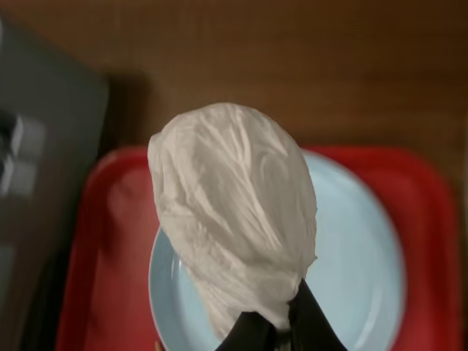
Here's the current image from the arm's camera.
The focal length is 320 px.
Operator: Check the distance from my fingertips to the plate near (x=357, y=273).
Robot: Looks like 0.136 m.
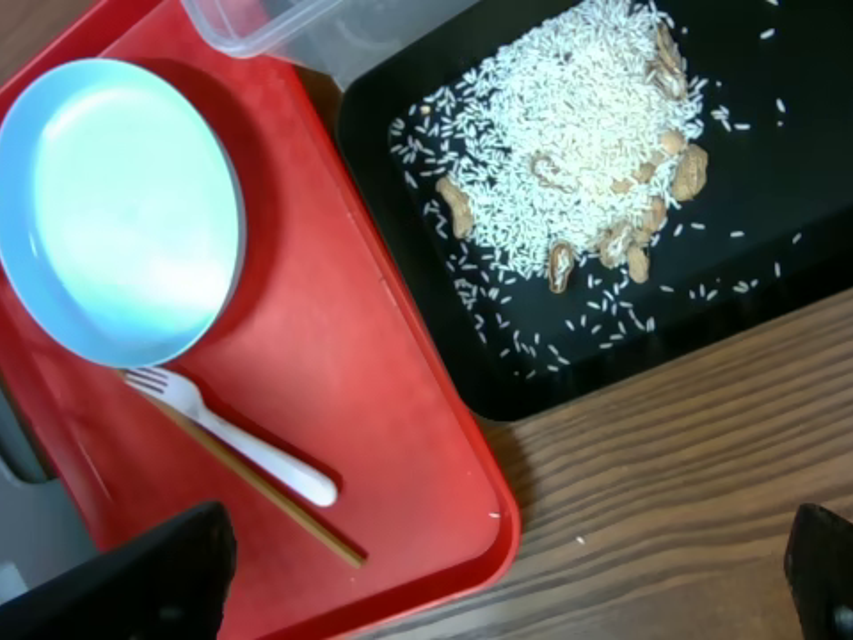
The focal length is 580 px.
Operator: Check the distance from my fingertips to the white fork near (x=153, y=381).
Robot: Looks like 0.368 m.
